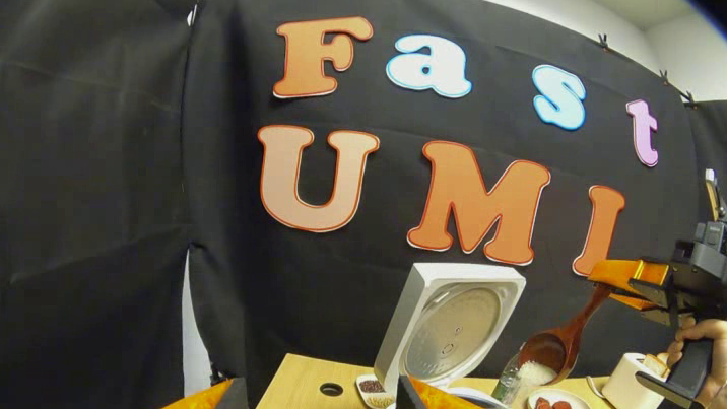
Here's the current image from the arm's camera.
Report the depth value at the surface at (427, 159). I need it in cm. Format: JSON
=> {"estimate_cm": 81.7}
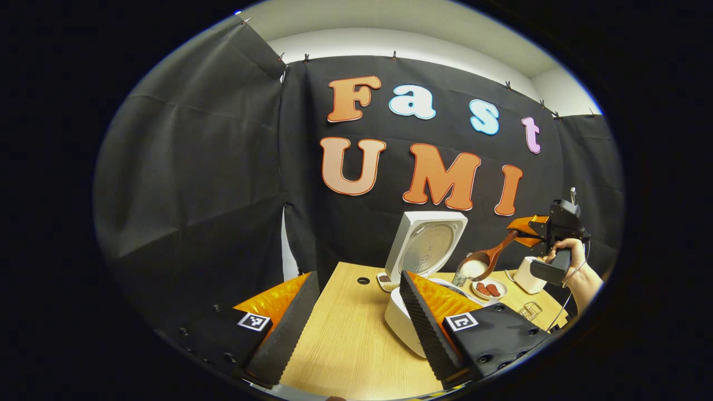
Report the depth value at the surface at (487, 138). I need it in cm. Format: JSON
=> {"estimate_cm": 66.0}
